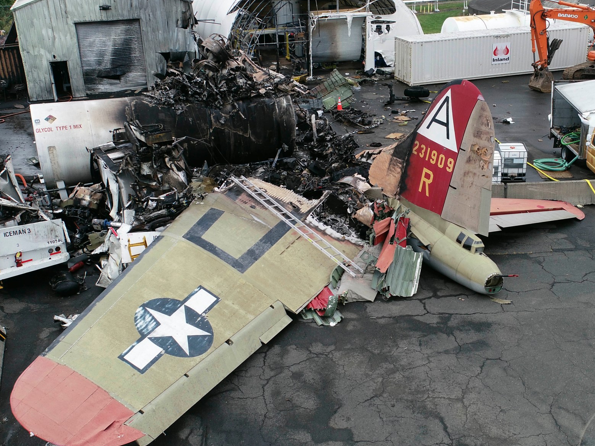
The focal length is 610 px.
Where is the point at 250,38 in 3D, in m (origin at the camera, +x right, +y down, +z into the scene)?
(-2.97, -11.57, 37.83)

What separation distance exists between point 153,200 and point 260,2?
1079 inches

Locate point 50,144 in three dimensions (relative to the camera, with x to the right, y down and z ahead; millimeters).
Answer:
(-8623, -2746, 20934)

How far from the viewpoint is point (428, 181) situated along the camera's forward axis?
14144 millimetres

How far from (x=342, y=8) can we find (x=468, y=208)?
3393 cm

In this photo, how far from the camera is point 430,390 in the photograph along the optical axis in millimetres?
11334

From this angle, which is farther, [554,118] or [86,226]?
[554,118]

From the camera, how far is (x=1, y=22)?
179 ft

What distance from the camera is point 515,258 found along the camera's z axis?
52.5ft

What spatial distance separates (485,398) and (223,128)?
45.3ft

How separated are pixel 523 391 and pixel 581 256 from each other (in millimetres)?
6295

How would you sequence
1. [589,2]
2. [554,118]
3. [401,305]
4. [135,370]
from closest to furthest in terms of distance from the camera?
[135,370]
[401,305]
[554,118]
[589,2]

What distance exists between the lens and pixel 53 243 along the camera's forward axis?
1525cm

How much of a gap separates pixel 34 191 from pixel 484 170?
46.6 feet

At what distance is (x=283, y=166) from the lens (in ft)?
69.7

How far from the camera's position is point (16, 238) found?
48.3 ft

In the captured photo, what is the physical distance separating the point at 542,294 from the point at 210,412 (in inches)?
320

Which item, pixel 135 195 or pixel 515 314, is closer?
pixel 515 314

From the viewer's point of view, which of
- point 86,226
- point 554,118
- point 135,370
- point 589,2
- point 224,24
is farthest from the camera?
point 589,2

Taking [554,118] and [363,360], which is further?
[554,118]

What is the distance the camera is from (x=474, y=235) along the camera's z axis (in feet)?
47.0

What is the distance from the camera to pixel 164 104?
21.0 metres

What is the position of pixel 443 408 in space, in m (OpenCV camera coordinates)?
(2.60, 3.30, 10.90)
